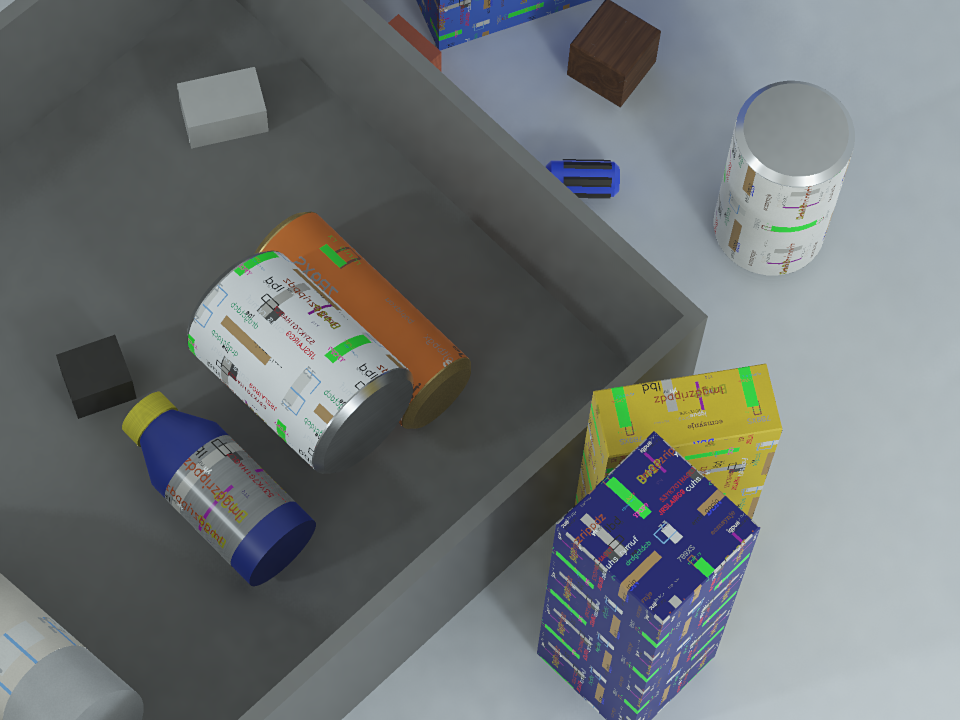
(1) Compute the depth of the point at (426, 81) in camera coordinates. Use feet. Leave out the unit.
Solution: 4.8
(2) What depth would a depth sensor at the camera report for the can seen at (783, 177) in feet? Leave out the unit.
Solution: 4.8
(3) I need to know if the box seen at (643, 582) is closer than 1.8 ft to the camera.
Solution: No
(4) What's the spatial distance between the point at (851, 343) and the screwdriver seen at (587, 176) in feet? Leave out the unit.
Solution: 0.6
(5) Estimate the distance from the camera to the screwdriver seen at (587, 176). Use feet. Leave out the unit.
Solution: 5.1
